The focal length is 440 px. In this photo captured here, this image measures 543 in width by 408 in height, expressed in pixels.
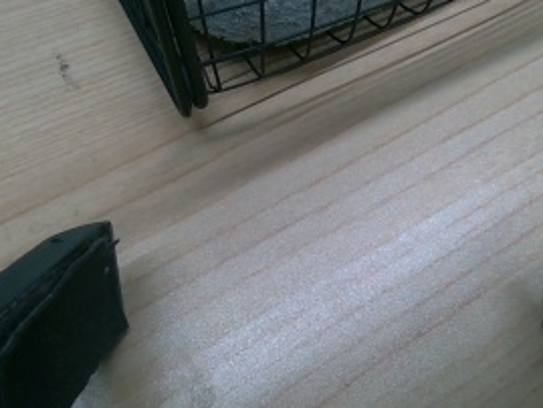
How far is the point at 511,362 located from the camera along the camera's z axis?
9.1cm

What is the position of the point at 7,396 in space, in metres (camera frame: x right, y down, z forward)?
(-0.034, 0.025, 0.057)

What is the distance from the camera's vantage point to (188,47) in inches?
3.79

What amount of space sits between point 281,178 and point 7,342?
72 millimetres

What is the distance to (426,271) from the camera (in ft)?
0.331

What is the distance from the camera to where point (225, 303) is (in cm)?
10.0

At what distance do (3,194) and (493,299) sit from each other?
0.123 m

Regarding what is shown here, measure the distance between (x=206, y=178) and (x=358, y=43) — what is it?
0.065 meters

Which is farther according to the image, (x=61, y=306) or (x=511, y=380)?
(x=511, y=380)

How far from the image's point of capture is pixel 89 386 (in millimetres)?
93

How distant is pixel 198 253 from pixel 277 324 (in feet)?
0.083

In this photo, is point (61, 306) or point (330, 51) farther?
point (330, 51)

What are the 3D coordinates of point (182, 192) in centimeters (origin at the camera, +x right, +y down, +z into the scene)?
(-2.3, -0.3, 11.3)

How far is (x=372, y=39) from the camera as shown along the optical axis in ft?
0.446

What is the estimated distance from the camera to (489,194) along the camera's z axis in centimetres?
10.9

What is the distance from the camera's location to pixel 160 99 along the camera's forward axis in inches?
5.02

